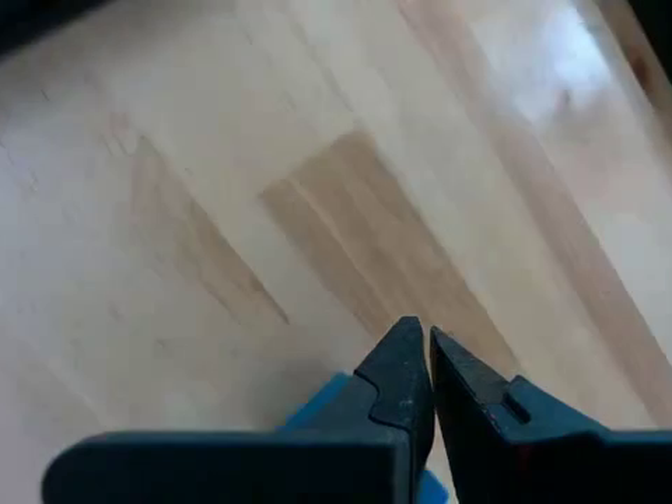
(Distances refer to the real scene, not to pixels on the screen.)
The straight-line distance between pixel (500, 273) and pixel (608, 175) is 5.0 cm.
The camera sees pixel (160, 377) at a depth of 11.5 cm.
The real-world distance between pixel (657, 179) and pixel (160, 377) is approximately 16.3 cm.
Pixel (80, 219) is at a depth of 11.1 cm.
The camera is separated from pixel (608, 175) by 13.9 cm.
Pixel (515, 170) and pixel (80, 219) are 11.7 cm apart.
